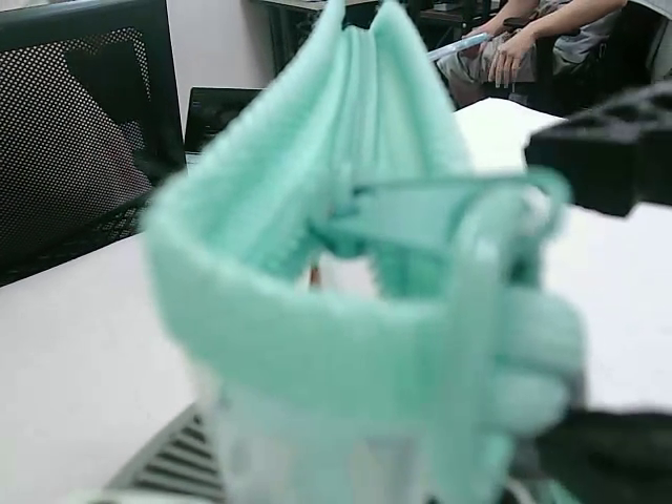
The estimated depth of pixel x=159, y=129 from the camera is 56.5 centimeters.
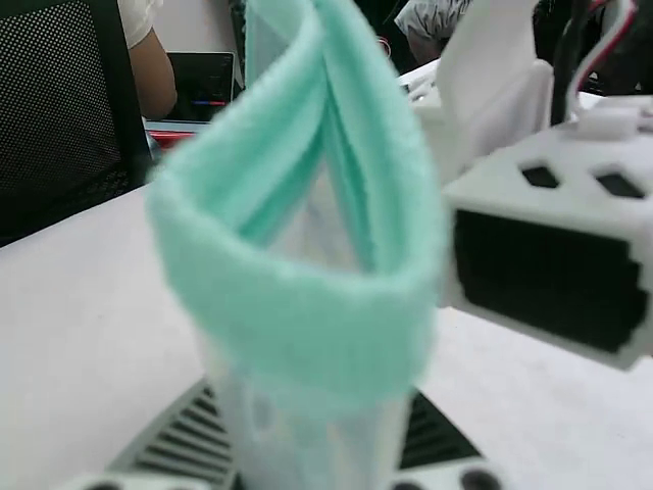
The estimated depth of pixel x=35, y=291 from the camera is 32.8 centimeters.
